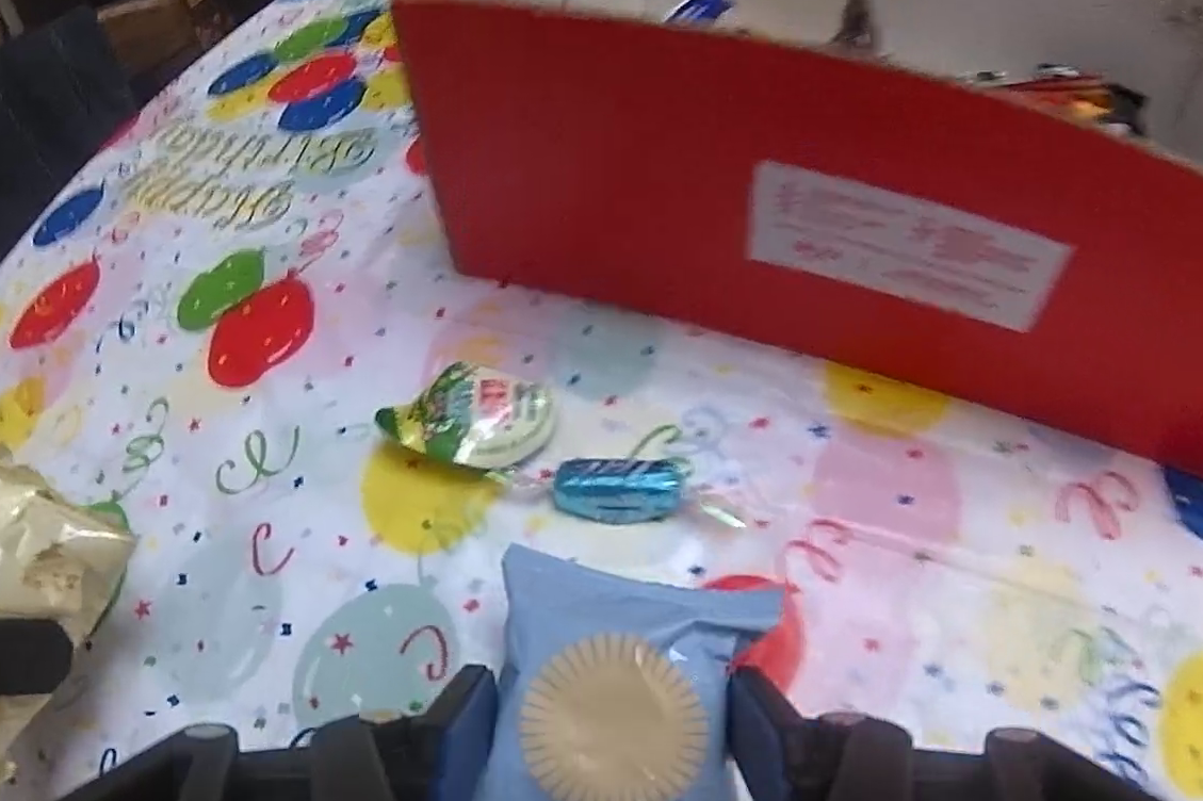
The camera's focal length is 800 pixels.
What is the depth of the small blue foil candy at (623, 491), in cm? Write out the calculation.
Physical size ≈ 3.5 cm
Opposite edges: (552, 491), (682, 491)
Apparent size = 682 - 552 = 130 px
Distance from the camera = focal length × physical size / apparent size = 800 × 3.5 / 130 = 21.5 cm
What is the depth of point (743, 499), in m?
0.21
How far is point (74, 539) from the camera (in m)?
0.16
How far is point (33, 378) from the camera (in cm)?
25.8
